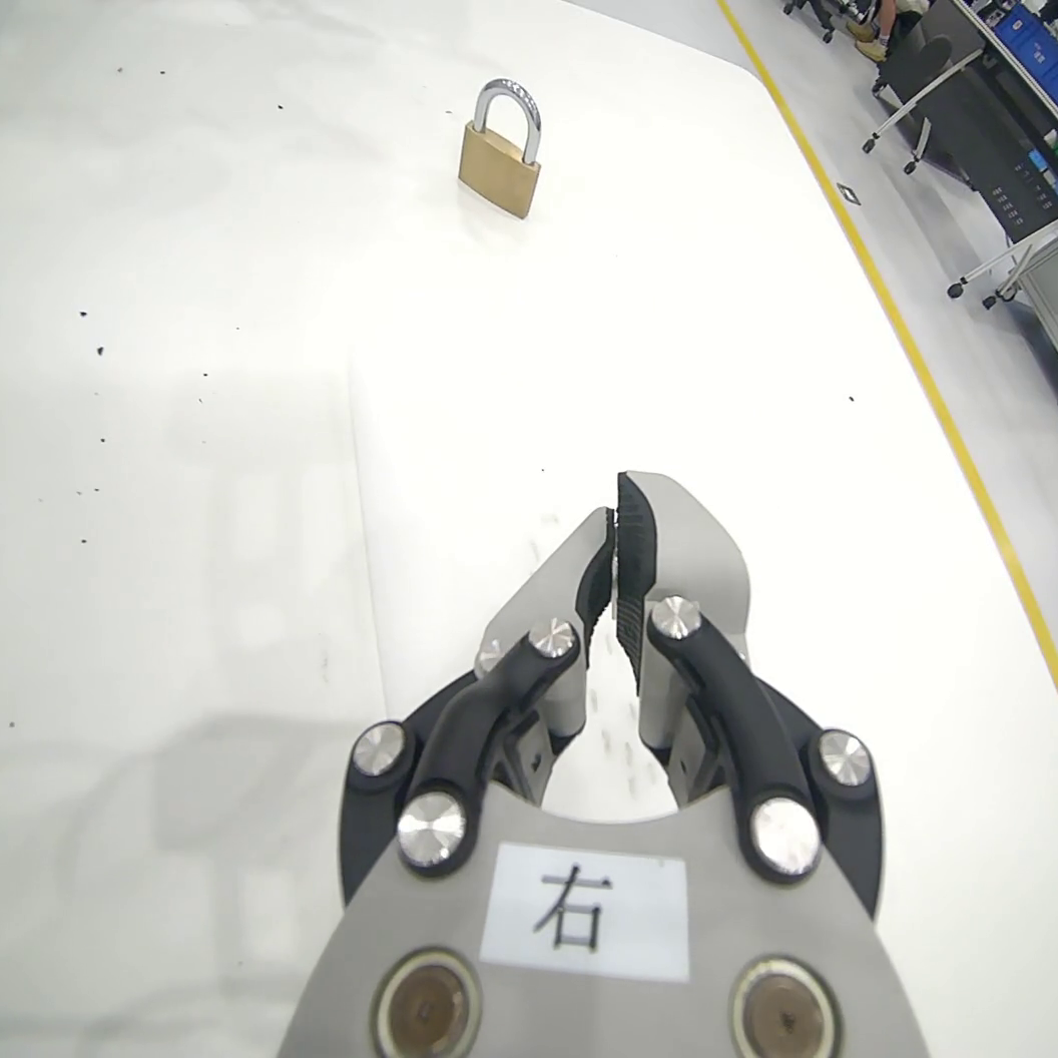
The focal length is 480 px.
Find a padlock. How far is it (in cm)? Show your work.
Location: (499, 164)
Opposite edges: (490, 200), (519, 84)
Span in the image = √((519 - 490)² + (200 - 84)²) = 120 px
Real span ≈ 6.0 cm
Distance from the camera = focal length · real span / span in the image = 480 · 6.0 / 120 = 24.0 cm
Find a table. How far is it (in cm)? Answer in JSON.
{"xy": [193, 249], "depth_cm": 20.2}
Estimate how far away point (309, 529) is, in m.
0.178
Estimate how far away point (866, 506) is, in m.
0.302
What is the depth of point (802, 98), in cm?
255.4
